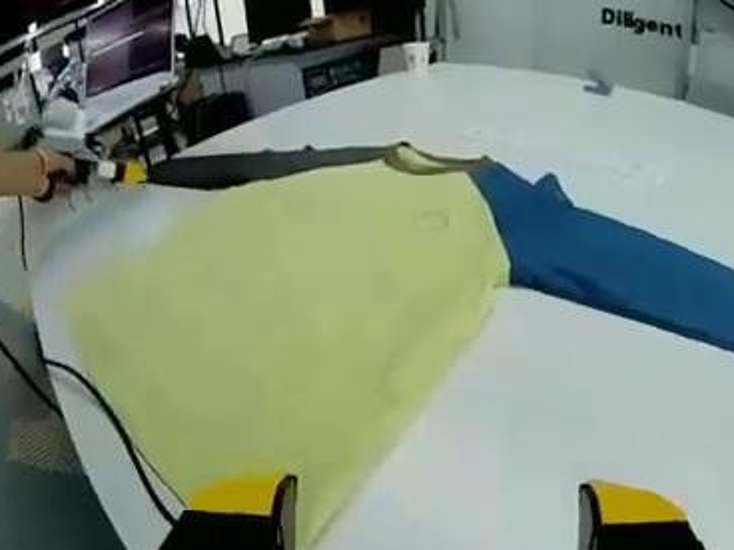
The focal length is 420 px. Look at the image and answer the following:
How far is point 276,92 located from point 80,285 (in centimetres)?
229.4

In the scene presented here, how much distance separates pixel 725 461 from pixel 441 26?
9.321 ft

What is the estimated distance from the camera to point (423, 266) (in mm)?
324

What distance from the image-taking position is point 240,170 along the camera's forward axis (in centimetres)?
56.5

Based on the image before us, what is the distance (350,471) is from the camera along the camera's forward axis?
197mm

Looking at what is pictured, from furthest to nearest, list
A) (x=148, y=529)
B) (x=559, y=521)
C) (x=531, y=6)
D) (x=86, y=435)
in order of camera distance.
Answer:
(x=531, y=6)
(x=86, y=435)
(x=148, y=529)
(x=559, y=521)

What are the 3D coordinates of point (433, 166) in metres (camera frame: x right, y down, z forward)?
(0.075, -0.126, 0.471)

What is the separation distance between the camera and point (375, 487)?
0.622ft

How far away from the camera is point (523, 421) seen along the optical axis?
8.09 inches

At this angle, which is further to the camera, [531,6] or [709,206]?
[531,6]

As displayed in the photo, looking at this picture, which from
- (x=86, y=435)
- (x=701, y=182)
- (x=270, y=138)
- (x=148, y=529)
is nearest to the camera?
(x=148, y=529)

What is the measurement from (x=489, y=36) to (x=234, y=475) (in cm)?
283.7

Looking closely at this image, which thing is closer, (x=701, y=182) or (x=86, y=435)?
(x=86, y=435)

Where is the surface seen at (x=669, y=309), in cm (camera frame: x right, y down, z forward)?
(21.5, 2.4, 24.6)

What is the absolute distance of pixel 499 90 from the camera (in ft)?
2.645

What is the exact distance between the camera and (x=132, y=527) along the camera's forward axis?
179mm

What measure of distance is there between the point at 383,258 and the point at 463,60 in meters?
2.695

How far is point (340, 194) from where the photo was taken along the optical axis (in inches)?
17.59

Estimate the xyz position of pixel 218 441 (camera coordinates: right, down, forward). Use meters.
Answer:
(-0.089, 0.095, 0.221)

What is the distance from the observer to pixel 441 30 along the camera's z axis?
2405mm

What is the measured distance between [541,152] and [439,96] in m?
0.357

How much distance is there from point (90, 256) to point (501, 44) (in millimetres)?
2672

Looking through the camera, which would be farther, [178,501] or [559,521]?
[178,501]
